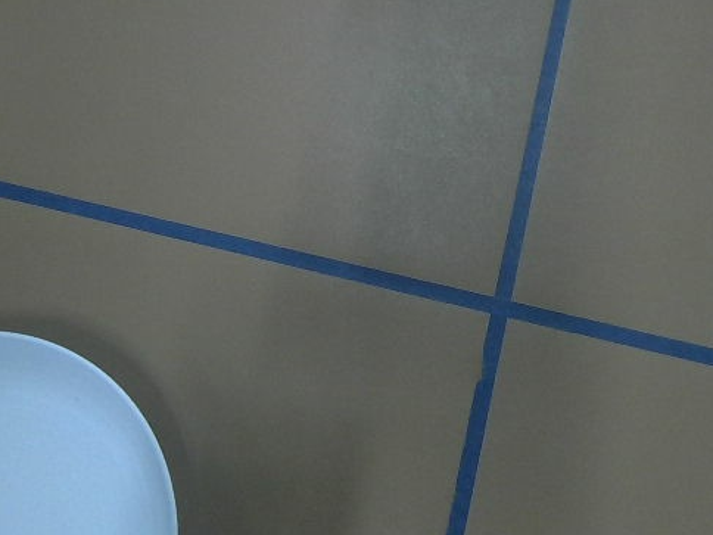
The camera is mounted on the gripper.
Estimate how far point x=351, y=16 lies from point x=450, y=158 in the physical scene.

about 11.9cm

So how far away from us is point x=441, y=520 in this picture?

about 37.6cm

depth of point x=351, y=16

about 45.5cm

